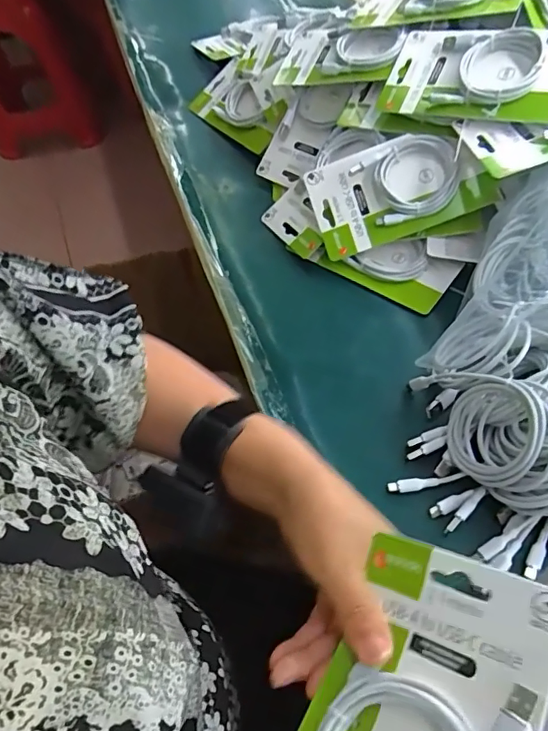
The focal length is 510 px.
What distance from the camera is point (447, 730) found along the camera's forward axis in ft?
0.683

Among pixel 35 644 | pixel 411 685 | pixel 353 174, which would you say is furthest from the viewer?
pixel 353 174

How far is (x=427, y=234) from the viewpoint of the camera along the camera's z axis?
534mm

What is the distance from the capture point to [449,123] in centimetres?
51.7

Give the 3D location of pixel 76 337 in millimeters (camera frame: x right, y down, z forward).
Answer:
(-119, -13, 320)

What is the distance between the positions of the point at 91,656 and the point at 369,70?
0.602 m

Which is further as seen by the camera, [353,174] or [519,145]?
[353,174]

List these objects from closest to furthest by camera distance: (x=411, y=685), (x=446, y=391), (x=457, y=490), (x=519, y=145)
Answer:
(x=411, y=685), (x=457, y=490), (x=446, y=391), (x=519, y=145)

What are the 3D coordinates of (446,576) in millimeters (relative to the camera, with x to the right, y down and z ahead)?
(91, 113, 252)

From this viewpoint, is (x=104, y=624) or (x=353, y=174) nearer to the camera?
(x=104, y=624)

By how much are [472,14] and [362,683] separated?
0.612 metres

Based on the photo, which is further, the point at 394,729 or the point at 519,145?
the point at 519,145

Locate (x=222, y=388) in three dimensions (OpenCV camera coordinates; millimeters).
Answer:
(-36, 21, 369)

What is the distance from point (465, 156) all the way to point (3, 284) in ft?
1.412

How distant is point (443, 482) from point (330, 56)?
500 millimetres

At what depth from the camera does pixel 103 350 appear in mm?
347

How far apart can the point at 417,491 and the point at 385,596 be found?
148mm

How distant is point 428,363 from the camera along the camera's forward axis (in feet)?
1.481

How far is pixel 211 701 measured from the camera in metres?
0.369

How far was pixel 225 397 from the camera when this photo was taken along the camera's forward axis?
364mm

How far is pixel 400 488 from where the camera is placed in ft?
1.310

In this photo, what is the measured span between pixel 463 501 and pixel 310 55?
0.530 m

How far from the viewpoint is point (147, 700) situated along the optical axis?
0.215 meters
